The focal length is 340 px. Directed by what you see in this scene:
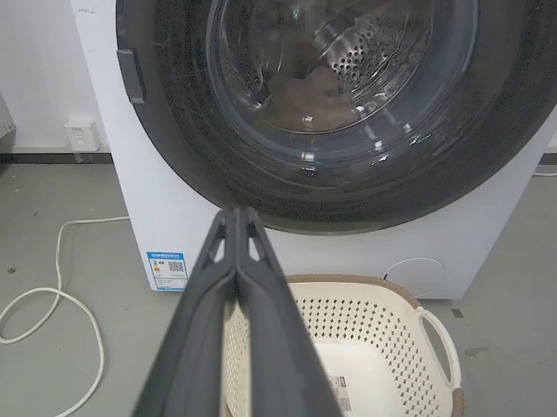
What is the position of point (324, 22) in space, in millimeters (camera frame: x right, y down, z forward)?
(56, -229, 411)

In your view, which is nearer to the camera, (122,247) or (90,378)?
(90,378)

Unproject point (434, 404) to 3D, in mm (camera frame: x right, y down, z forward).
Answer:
(203, 258, 465)

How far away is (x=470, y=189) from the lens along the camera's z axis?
18.27 inches

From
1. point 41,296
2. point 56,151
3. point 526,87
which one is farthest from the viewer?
point 56,151

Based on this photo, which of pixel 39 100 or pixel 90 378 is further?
pixel 39 100

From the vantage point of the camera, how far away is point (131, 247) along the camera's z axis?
0.808 meters

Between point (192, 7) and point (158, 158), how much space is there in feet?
0.692

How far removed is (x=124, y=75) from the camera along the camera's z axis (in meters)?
0.371

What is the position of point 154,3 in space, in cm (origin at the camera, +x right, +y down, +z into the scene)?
(-13.1, -22.0, 33.7)

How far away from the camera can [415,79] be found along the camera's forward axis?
17.82 inches

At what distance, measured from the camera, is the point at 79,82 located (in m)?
0.959

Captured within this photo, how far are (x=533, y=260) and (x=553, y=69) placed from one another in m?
0.599

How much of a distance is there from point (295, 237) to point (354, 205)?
0.133 metres

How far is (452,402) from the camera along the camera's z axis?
0.426m

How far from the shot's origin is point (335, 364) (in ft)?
1.979

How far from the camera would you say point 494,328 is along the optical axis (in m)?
0.685

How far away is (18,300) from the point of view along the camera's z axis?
677 mm

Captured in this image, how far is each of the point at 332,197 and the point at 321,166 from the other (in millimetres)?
49

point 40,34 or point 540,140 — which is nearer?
point 540,140

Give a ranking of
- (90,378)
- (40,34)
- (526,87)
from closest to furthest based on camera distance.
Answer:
(526,87), (90,378), (40,34)

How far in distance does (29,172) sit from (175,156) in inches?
38.45

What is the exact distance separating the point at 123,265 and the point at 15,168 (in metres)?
0.735
